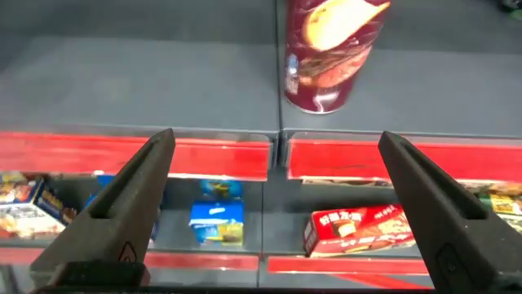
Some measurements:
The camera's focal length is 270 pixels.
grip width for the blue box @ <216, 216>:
9.8 centimeters
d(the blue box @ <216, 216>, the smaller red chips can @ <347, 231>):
24.4 centimeters
